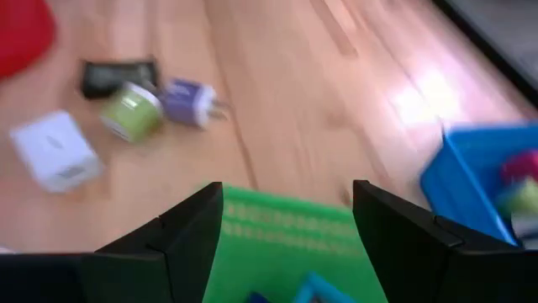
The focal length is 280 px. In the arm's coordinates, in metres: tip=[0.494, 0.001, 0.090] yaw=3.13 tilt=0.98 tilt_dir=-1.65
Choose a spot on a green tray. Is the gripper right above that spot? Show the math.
Green tray: at (290, 236)
Where the gripper would land: (270, 254)
Offset right in the image: about 0.012 m
Offset up in the image: about 0.007 m
Image right, in the arm's axes = (cos(yaw), sin(yaw)) = (cos(3.13), sin(3.13)) = (-1.000, 0.012)
Image up, in the arm's axes = (-sin(yaw), cos(yaw)) = (-0.012, -1.000)
Move = offset right * image right + offset up * image up = 0.012 * (-1.000, 0.012) + 0.007 * (-0.012, -1.000) = (-0.012, -0.007) m
Target = tip + move = (0.494, 0.001) + (-0.012, -0.007) = (0.482, -0.006) m
Distance to move = sqrt((-0.012)^2 + (-0.007)^2) = 0.014 m
Lined up (within 0.02 m)? 0.014 < 0.02, so yes
